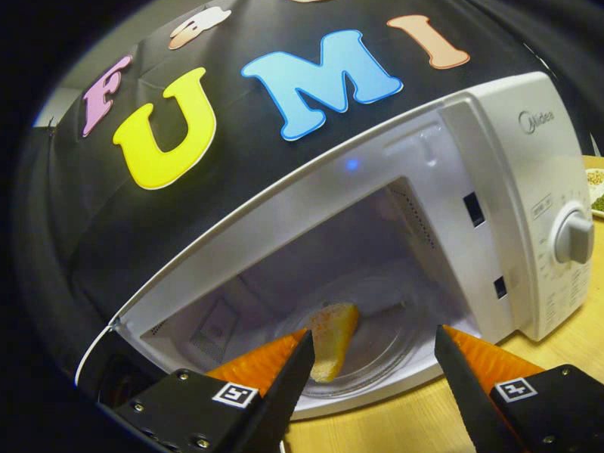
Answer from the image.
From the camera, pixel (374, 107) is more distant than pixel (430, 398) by 33.7 cm.
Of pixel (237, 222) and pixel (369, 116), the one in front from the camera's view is pixel (237, 222).
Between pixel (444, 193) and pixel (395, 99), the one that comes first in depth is pixel (444, 193).
